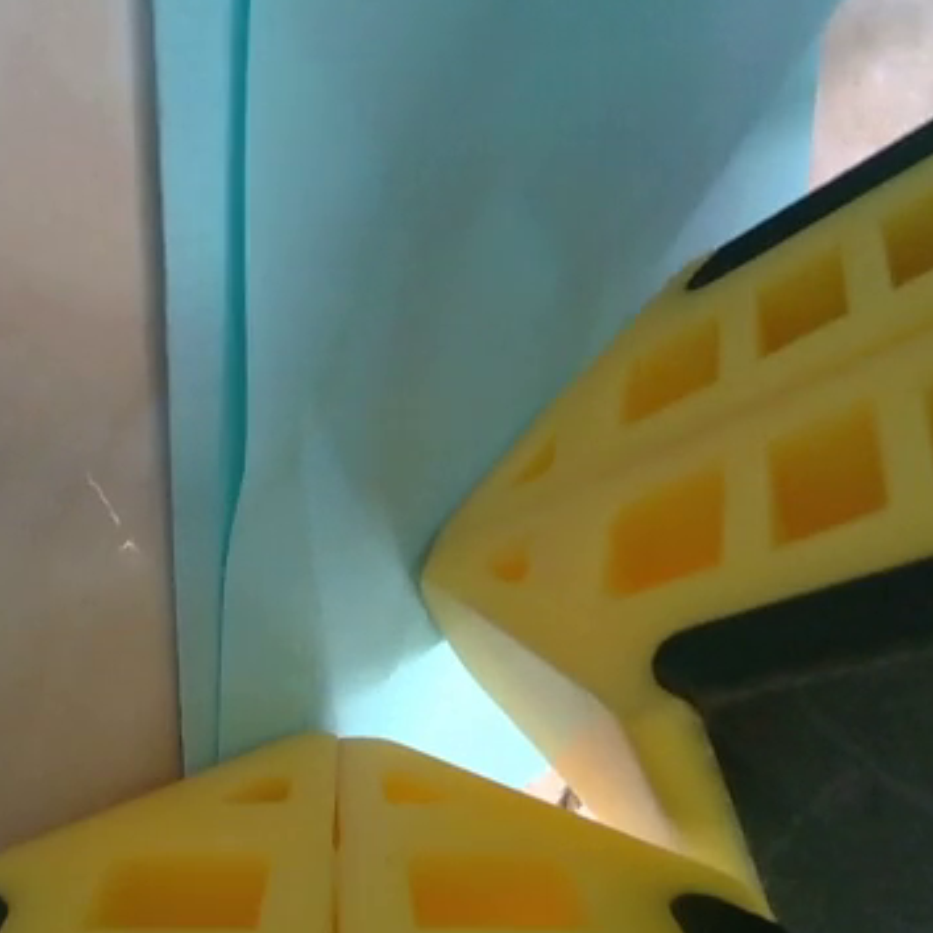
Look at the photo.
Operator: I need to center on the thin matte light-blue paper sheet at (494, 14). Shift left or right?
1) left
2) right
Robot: 2) right
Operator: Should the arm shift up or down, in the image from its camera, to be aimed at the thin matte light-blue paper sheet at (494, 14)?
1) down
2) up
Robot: 2) up
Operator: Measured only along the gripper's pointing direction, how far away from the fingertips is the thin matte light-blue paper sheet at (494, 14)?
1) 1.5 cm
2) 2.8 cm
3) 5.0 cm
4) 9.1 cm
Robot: 2) 2.8 cm
